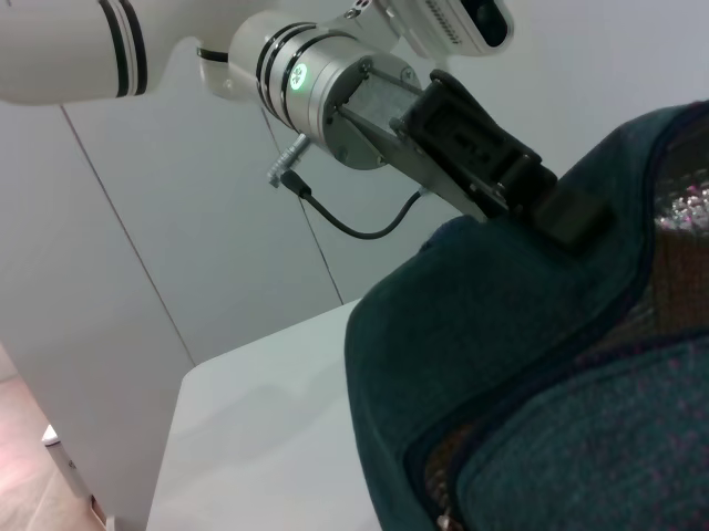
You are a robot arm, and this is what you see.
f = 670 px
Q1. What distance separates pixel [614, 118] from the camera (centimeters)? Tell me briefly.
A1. Measured from the camera, pixel [614, 118] is 74.9 cm away.

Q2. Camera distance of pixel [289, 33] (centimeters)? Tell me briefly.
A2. The picture puts pixel [289, 33] at a depth of 31.9 cm.

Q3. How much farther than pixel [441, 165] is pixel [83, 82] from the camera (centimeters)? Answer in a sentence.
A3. How much farther pixel [83, 82] is than pixel [441, 165] from the camera: 14.3 cm.

